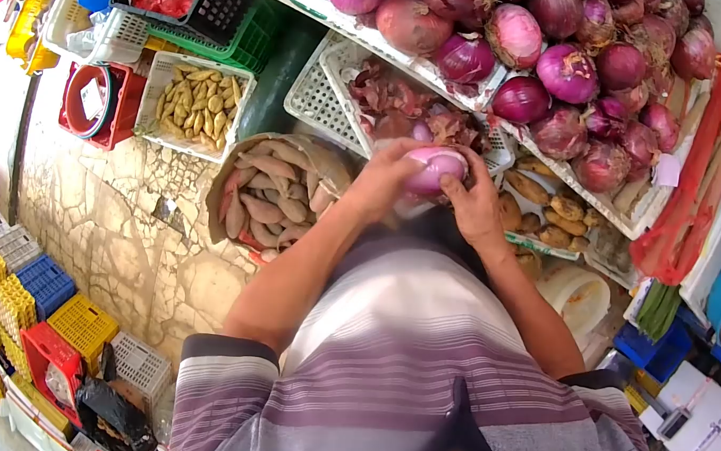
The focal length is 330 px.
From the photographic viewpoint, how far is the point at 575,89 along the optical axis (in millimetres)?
334

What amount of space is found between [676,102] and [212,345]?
94.5 cm

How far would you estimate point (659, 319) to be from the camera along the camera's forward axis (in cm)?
105.4

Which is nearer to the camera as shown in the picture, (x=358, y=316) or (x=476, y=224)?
(x=358, y=316)

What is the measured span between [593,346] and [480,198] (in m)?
1.968

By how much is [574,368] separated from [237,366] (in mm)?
426

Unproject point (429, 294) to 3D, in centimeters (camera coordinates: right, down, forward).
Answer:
(6.8, 7.0, 31.9)

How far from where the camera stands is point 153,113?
1.130 metres

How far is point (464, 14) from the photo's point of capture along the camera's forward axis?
0.388 metres

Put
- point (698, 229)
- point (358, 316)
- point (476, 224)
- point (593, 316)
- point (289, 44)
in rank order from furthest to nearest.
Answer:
point (593, 316) → point (289, 44) → point (698, 229) → point (476, 224) → point (358, 316)

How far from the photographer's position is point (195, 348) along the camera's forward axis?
0.974 feet

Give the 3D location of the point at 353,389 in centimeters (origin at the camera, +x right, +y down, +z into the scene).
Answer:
(-0.8, 11.8, 21.6)

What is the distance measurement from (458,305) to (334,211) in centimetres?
21.5

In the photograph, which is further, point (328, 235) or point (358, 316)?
point (328, 235)

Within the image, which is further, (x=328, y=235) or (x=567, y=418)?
(x=328, y=235)

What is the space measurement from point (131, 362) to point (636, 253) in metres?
2.332

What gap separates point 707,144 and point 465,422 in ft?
2.894

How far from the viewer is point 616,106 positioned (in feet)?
1.179

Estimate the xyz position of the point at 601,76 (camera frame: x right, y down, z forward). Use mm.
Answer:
(362, -231, 359)

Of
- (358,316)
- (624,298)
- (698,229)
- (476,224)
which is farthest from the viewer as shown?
(624,298)

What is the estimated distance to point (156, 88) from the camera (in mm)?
1060

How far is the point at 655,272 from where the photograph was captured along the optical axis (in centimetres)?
55.8

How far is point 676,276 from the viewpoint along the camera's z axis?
56.0cm
